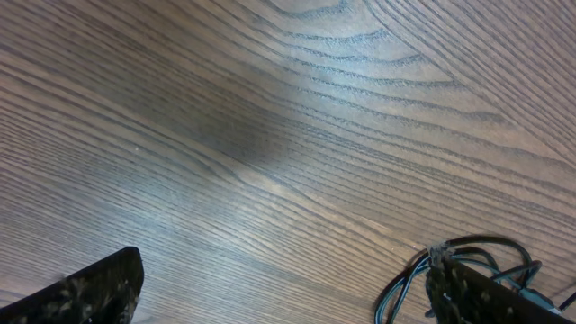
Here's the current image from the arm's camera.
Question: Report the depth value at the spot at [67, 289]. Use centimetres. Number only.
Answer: 6.5

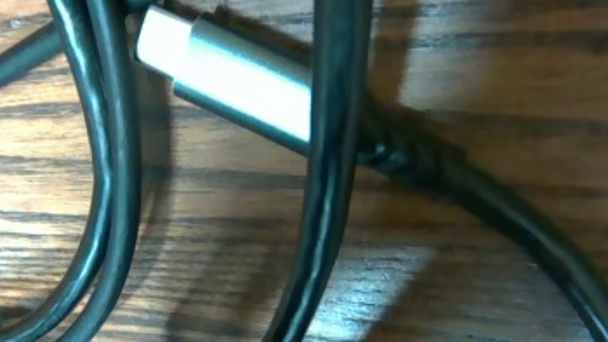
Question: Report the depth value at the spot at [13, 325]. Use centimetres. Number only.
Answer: 10.4

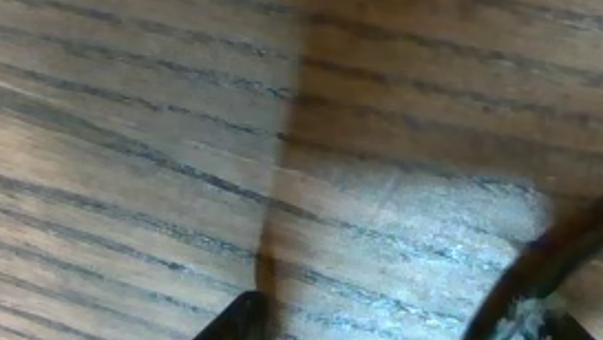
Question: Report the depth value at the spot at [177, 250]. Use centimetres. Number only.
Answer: 10.0

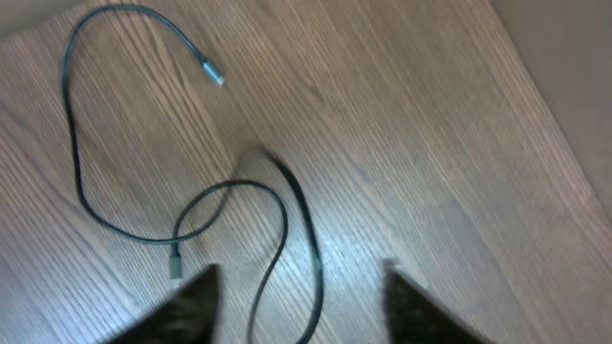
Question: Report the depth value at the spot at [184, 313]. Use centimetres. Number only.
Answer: 6.8

